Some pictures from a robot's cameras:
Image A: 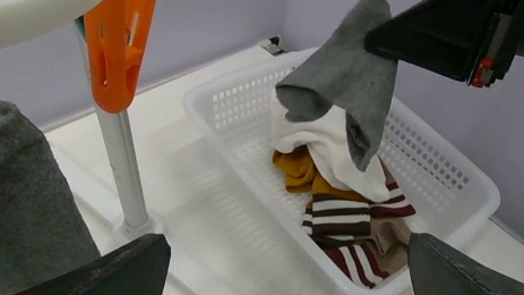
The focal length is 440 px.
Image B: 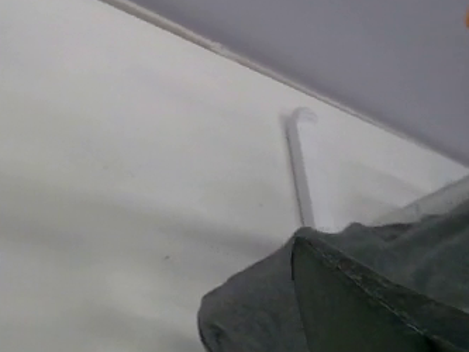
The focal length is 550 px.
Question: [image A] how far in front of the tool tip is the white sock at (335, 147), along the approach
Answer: ~32.8 cm

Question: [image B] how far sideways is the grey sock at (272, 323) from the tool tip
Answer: right by 7.2 cm

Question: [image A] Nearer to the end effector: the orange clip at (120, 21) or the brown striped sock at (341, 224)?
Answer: the orange clip

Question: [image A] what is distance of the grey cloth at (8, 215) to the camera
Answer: ~15.3 cm

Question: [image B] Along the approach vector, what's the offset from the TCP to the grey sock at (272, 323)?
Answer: ~6.5 cm

